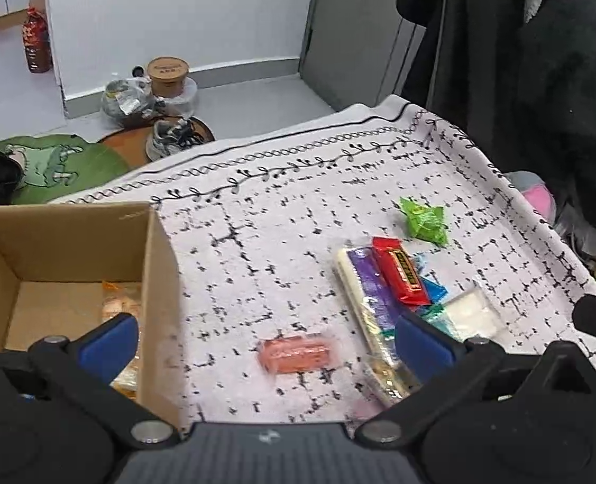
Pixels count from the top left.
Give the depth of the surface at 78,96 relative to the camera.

Close to 108.8 cm.

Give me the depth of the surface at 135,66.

Around 115.0 cm.

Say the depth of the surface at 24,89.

Approximately 117.4 cm.

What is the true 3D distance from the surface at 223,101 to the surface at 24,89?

About 81.8 cm apart.

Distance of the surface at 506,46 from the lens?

It's about 39.2 cm away.

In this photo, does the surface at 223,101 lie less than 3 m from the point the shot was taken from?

Yes

